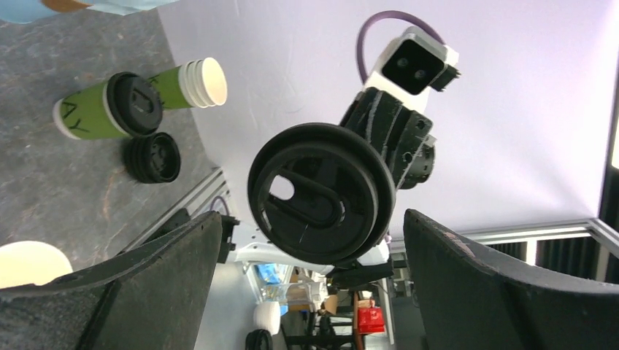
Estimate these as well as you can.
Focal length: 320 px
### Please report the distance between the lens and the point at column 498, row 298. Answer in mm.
Around 72 millimetres

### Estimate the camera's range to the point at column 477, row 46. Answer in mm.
Around 656 millimetres

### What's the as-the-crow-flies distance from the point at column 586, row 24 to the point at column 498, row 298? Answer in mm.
Around 804 millimetres

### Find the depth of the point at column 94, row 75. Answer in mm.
Around 499 millimetres

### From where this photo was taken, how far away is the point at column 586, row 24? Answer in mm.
Around 616 millimetres

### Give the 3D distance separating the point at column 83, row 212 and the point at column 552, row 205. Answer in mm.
Around 981 millimetres

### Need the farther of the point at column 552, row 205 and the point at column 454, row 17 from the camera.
The point at column 552, row 205

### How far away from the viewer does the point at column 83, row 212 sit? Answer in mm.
Around 449 millimetres

